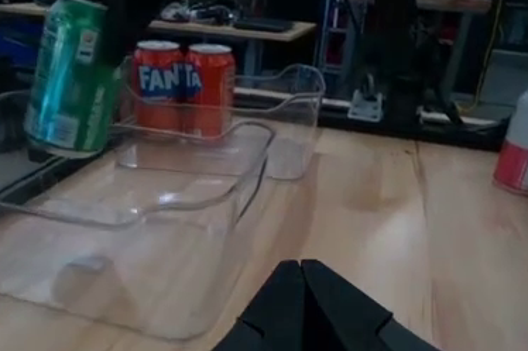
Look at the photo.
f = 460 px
Compute the real length of the green can. (Unit: inches)

Around 5 in

